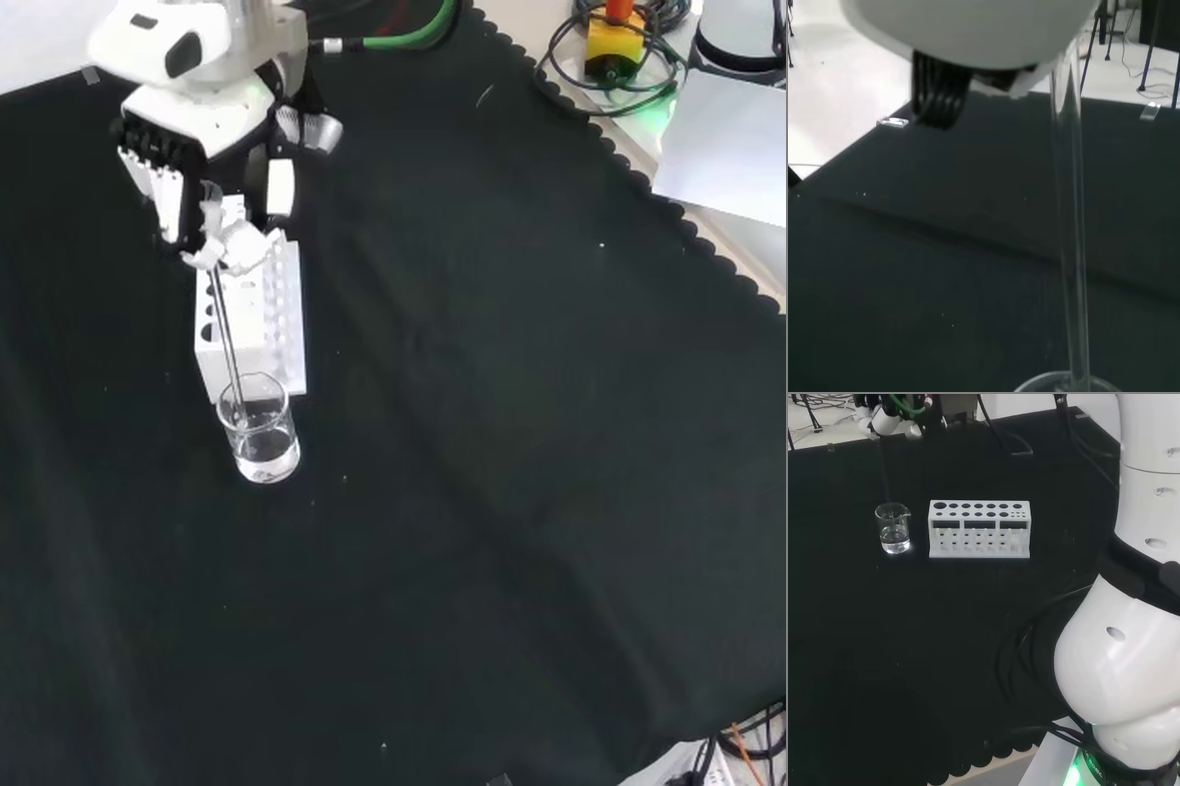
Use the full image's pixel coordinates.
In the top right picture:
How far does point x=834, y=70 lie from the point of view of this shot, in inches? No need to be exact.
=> 114 inches
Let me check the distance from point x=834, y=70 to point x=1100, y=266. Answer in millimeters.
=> 2764 millimeters
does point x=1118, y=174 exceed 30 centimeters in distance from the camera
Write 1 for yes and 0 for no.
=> 1
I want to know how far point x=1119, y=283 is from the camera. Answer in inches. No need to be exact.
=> 17 inches
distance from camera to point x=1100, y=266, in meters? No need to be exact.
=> 0.45 meters
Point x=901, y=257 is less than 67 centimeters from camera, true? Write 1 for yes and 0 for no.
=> 1
